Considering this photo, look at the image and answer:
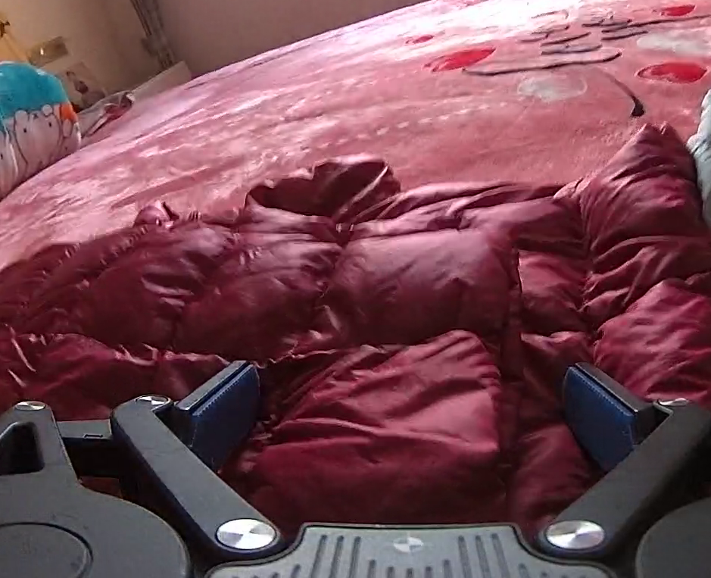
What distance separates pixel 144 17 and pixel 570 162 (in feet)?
8.01

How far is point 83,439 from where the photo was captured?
0.09 meters

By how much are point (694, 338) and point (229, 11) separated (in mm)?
2426

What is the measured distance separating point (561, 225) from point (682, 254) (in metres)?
0.06

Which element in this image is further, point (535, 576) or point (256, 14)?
point (256, 14)

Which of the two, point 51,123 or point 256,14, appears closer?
point 51,123

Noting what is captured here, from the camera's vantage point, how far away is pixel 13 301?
294 millimetres

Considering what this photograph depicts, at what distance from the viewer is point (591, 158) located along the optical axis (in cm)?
27.5

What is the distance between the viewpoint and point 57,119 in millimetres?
1057

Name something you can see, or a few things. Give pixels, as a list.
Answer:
- maroon puffer jacket (385, 301)
- big bed (370, 82)

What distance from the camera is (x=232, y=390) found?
0.12 metres

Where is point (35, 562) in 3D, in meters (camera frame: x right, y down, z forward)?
(-0.037, 0.031, 0.051)

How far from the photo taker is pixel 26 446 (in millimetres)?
82

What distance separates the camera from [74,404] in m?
0.20

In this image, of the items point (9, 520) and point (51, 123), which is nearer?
point (9, 520)

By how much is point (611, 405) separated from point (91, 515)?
94mm

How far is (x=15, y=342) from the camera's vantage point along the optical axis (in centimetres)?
25.1

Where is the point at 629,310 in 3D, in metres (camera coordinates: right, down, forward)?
(0.090, 0.008, 0.172)
